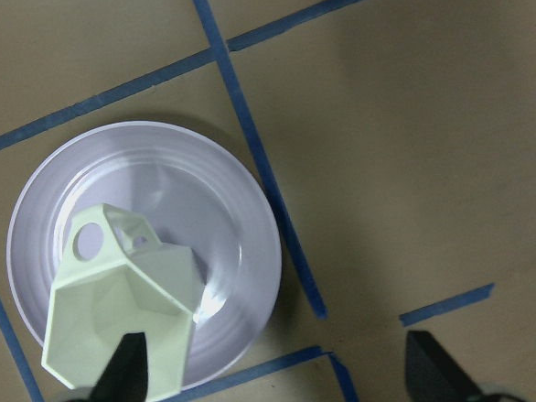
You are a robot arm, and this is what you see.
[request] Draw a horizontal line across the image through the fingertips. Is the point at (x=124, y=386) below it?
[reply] yes
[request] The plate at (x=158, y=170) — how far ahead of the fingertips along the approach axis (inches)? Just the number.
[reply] 6.5
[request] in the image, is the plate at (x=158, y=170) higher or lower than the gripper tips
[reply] higher
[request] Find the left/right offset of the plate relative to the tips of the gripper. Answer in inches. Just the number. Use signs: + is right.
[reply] -3.1
